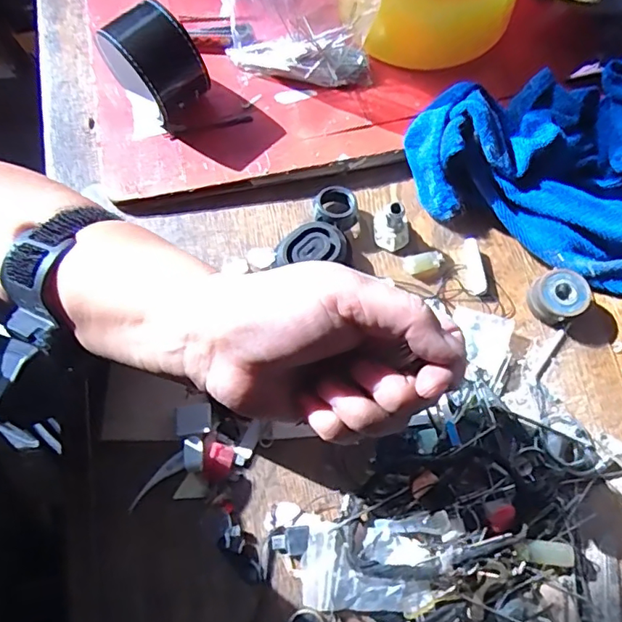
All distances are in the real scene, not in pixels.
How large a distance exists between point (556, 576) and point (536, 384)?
3.94 inches

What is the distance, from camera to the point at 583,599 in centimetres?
27.1

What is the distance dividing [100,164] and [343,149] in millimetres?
162

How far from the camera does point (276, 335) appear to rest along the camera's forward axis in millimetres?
210

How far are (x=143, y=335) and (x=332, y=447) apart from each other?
122 millimetres

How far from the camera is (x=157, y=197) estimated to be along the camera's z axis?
348 millimetres

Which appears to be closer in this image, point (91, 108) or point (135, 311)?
point (135, 311)

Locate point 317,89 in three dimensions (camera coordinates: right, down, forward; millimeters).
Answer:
(5, -150, 364)

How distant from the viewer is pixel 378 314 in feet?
0.69

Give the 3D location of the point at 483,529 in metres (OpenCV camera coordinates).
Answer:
(0.086, 0.108, 0.266)

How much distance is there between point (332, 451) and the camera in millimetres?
297

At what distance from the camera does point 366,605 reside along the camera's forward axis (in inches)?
10.62

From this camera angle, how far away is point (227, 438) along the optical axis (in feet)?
0.98

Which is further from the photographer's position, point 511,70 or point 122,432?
point 511,70

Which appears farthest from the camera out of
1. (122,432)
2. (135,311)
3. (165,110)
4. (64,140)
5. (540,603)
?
(64,140)

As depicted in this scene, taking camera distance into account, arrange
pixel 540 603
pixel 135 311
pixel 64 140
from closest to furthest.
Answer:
1. pixel 135 311
2. pixel 540 603
3. pixel 64 140

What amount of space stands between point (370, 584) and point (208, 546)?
8.5 centimetres

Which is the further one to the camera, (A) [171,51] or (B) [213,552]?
(A) [171,51]

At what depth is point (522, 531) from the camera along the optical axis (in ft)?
0.88

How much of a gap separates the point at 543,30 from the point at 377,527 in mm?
366

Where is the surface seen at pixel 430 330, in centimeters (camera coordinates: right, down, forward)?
(4.7, 0.8, 21.2)

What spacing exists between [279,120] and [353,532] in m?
0.26

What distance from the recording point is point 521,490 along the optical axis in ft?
0.93
